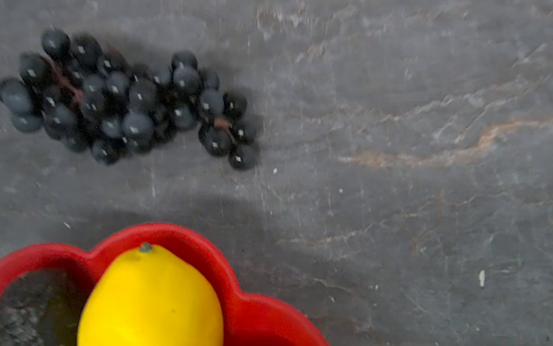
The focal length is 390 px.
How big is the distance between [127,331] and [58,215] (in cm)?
14.5

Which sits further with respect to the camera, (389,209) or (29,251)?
(389,209)

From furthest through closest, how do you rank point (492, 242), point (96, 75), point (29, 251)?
1. point (96, 75)
2. point (492, 242)
3. point (29, 251)

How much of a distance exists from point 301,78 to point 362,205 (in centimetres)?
10.2

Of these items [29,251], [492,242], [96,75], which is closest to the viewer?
[29,251]

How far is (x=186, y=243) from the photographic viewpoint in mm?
210

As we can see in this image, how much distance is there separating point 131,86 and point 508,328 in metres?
0.26

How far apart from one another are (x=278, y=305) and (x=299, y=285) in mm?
54

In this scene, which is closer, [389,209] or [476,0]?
[389,209]

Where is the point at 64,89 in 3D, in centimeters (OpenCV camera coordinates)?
(-14.4, -5.2, 27.1)

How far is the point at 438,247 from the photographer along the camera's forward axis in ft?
0.80

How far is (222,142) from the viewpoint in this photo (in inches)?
10.13

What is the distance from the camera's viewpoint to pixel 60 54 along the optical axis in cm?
27.8

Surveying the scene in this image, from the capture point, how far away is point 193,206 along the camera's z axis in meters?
0.27

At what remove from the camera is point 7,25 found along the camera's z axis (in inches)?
13.74

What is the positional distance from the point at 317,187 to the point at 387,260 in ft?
0.21

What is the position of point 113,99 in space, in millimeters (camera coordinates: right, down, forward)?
(-103, -43, 253)

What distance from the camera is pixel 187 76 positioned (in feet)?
0.84

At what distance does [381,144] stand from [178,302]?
0.547ft

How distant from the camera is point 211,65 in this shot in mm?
311

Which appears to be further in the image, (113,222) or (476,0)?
(476,0)

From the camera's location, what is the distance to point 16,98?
252mm

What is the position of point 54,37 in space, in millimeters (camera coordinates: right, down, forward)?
(-152, -86, 276)
